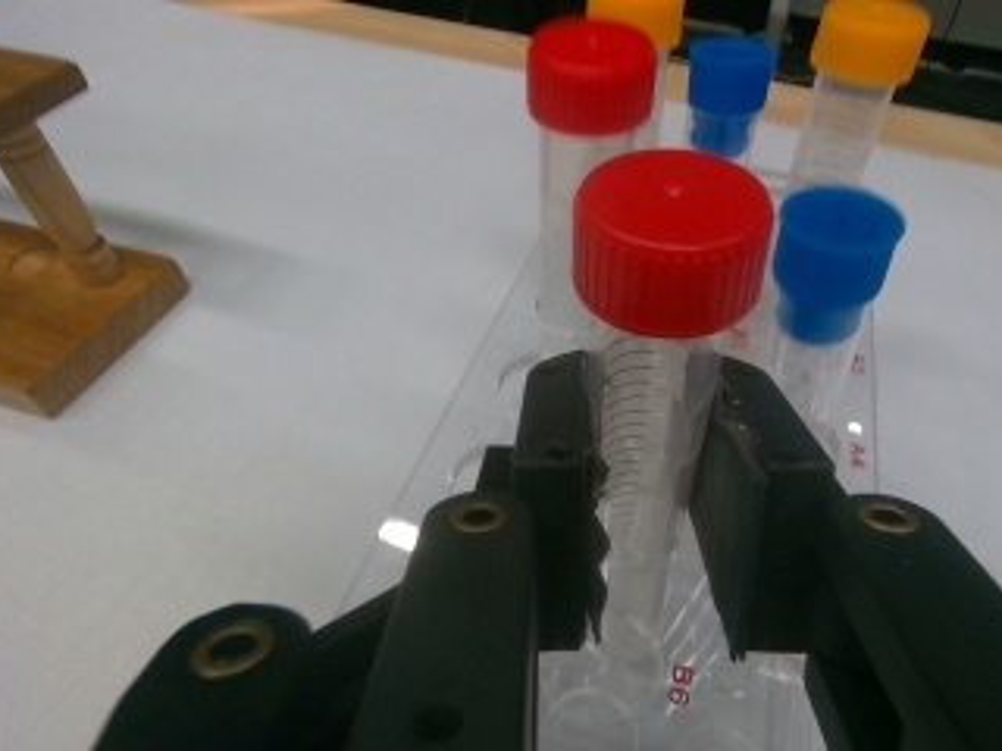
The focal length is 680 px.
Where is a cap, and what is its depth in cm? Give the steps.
Location: (674, 211)
Endpoints: (574, 244), (765, 244)
Size in the image = 765 - 574 = 191 px
True size ≈ 1.6 cm
Depth = focal length · true size / size in the image = 680 · 1.6 / 191 = 5.7 cm
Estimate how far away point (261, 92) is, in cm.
36.9
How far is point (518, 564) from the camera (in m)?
0.063
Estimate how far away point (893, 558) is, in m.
0.063
